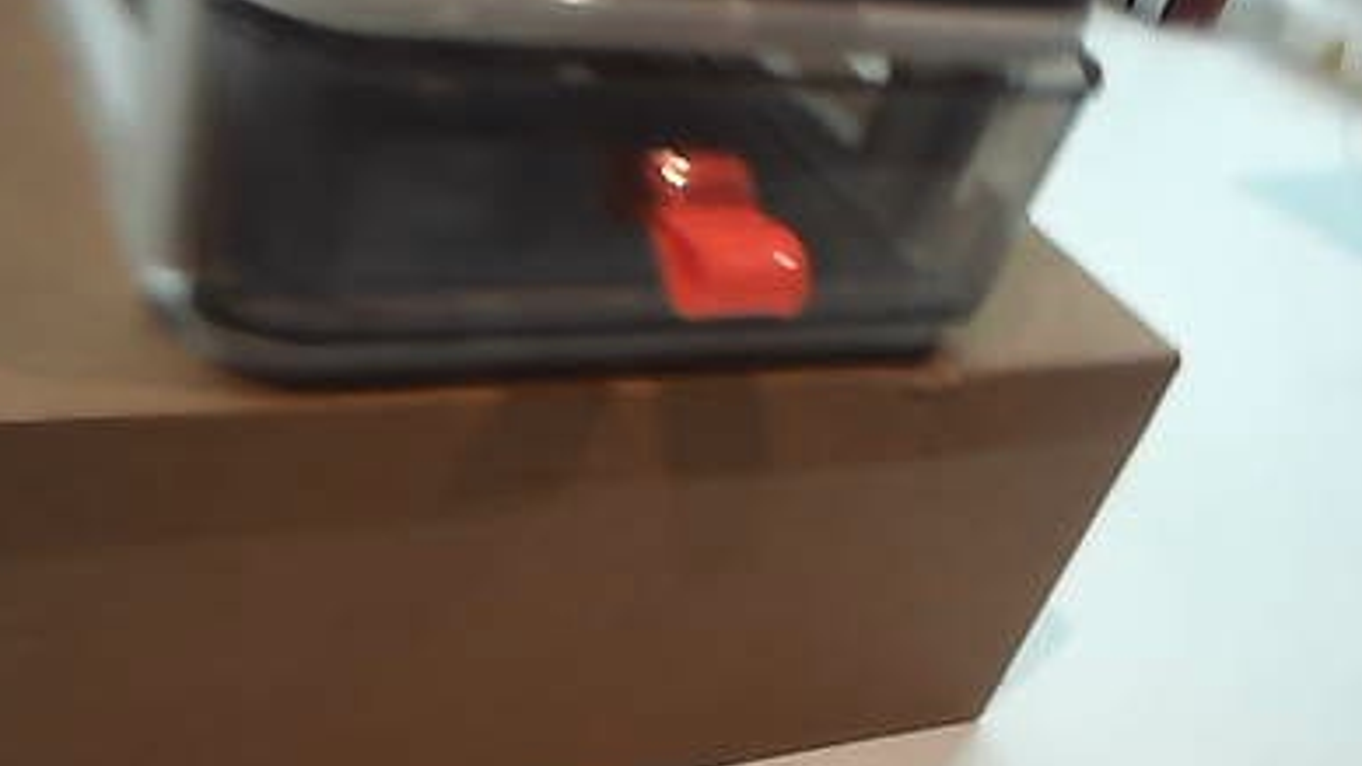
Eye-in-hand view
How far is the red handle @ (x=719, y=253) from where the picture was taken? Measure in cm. Approximately 22.0 cm
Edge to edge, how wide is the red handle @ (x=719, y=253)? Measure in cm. Approximately 2.1 cm
